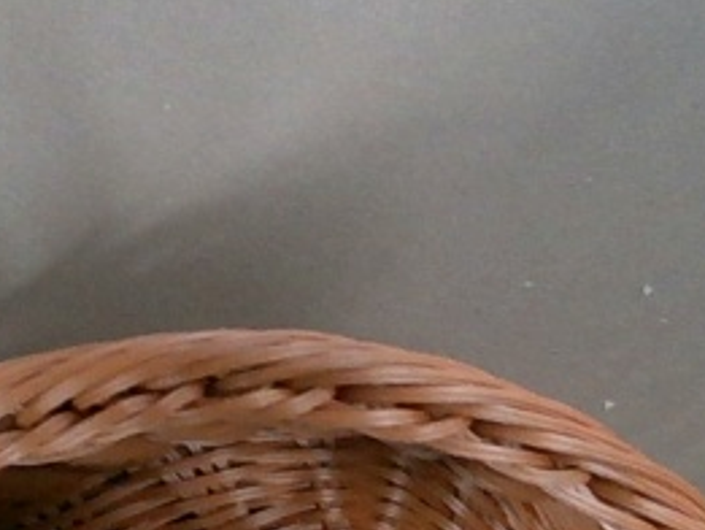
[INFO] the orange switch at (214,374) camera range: can't see any orange switch
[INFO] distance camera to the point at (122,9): 0.224 m
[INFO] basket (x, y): (530,461)
